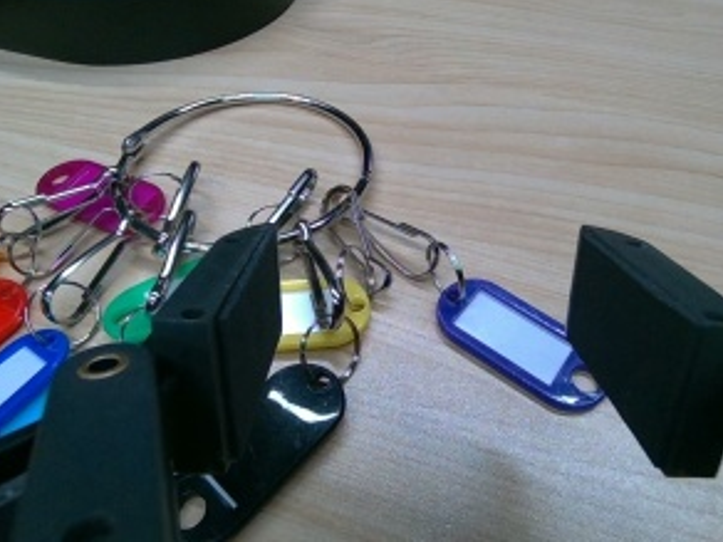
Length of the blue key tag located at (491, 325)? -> 48 mm
